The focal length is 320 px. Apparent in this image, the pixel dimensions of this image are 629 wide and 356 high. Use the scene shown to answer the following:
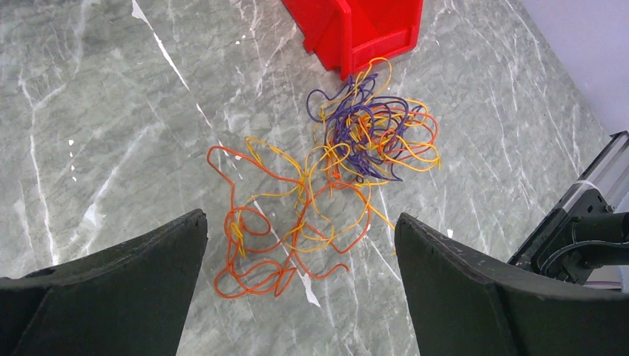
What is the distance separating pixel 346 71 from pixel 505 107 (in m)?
0.281

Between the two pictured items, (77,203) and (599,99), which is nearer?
(77,203)

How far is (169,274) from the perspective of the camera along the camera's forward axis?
0.110 m

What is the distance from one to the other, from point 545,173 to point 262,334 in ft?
1.451

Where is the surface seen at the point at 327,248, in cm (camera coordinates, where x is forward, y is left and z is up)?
(29.9, -1.3, -6.3)

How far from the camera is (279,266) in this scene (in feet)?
0.890

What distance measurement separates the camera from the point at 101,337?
0.076 m

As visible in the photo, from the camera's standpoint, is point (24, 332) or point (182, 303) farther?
point (182, 303)

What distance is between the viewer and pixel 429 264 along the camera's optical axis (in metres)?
0.104

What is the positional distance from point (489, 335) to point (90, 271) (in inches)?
3.71

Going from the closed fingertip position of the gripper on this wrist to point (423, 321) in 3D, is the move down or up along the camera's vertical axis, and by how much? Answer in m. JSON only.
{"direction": "down", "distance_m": 0.031}

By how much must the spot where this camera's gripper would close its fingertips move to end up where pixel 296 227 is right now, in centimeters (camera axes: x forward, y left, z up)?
(14.3, 1.0, -2.6)

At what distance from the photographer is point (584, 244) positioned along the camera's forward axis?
15.56 inches

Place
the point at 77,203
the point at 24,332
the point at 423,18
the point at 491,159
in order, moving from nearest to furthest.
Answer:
the point at 24,332 < the point at 77,203 < the point at 491,159 < the point at 423,18

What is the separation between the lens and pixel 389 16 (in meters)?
0.376

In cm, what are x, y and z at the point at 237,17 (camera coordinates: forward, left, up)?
(33.0, 7.9, 16.9)

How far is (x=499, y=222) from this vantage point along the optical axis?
1.287 feet

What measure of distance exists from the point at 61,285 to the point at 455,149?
0.408 m

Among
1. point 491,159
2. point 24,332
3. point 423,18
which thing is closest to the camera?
point 24,332

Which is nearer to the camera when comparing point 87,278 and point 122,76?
point 87,278

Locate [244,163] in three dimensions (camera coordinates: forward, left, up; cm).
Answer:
(29.1, 6.3, 1.5)

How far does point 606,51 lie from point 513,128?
0.856ft

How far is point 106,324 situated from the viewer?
0.077 meters

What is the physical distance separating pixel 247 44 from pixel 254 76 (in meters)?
0.038

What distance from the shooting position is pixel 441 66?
1.415ft

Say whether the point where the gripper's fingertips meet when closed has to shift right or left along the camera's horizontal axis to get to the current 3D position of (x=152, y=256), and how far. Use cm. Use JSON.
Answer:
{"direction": "left", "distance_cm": 4.4}

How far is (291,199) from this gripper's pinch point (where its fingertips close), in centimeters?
15.0
